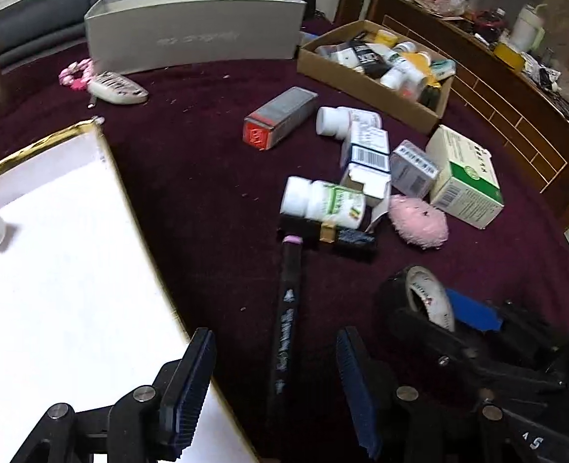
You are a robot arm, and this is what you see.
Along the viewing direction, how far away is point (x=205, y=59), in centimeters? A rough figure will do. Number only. 36
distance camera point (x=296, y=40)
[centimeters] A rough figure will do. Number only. 38
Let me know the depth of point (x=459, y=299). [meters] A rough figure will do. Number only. 0.18
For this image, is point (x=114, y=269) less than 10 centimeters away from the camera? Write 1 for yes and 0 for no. 0
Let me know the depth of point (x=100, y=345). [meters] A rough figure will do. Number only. 0.15
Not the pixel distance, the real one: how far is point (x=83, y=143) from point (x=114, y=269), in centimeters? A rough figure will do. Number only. 12
